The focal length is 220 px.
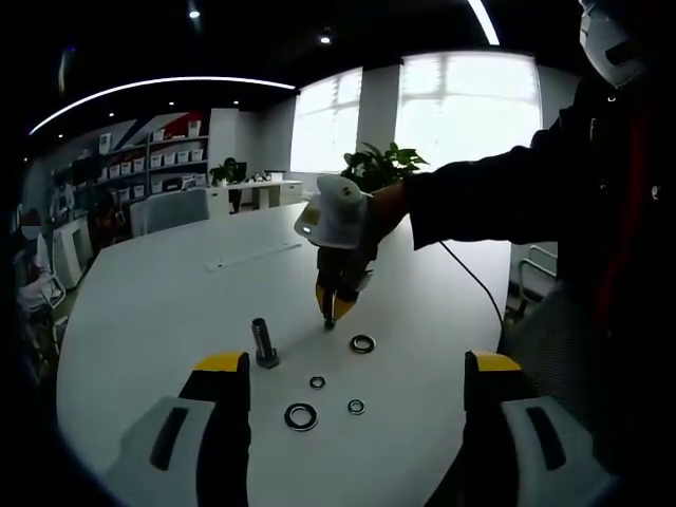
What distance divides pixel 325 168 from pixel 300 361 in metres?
3.683

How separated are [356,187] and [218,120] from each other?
567.3cm

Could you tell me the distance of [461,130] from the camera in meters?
1.982

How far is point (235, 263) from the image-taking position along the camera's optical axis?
0.514 meters

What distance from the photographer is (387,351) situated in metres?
0.295

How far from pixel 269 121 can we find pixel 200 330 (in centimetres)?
555.4

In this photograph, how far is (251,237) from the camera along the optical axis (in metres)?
0.711

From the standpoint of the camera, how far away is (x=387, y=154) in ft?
2.821

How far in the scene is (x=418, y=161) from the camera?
823mm

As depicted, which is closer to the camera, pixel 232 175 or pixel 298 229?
pixel 298 229

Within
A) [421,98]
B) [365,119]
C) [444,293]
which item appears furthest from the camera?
[365,119]

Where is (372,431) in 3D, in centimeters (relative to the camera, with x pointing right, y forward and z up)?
(2.1, 17.9, -17.8)

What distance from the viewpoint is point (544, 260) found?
1326 millimetres

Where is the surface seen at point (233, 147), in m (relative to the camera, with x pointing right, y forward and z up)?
(-2.837, 4.360, 2.683)

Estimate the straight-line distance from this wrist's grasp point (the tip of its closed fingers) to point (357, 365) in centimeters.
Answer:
17.2

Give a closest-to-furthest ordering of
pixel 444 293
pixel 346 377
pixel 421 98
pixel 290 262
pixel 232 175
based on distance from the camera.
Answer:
pixel 346 377 → pixel 444 293 → pixel 290 262 → pixel 421 98 → pixel 232 175

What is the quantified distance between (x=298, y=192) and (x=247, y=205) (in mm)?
961

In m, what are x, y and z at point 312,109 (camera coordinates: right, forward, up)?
(-0.739, 3.453, 2.786)

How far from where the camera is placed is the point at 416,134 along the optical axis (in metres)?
2.347

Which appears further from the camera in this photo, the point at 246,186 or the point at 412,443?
the point at 246,186

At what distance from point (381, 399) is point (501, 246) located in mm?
934

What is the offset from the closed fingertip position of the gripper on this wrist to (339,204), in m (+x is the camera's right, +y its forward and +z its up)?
(-0.015, 0.086, 0.108)

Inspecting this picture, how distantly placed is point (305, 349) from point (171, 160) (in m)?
5.237

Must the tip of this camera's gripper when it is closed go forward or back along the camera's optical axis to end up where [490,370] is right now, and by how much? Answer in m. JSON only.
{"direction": "back", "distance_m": 0.038}

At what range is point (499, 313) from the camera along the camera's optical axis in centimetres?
38.1

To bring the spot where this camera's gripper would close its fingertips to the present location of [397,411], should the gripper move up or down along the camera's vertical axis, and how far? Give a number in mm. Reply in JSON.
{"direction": "down", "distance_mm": 112}

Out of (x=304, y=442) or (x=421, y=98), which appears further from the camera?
(x=421, y=98)
